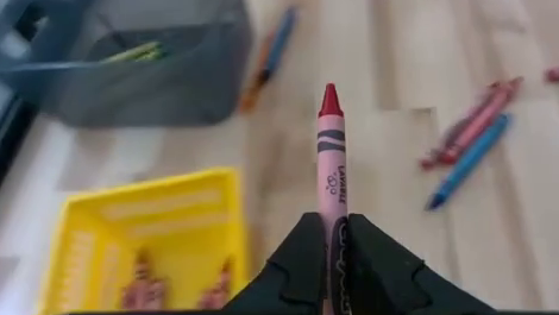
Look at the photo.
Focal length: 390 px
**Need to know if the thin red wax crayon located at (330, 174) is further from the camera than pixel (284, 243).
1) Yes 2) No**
1) Yes

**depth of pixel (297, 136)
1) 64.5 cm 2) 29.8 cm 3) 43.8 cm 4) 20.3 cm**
2) 29.8 cm

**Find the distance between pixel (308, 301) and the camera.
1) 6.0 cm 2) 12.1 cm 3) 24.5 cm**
1) 6.0 cm

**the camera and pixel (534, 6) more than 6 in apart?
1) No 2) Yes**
2) Yes

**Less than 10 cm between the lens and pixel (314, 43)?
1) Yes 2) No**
2) No

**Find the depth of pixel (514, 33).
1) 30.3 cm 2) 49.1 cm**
1) 30.3 cm

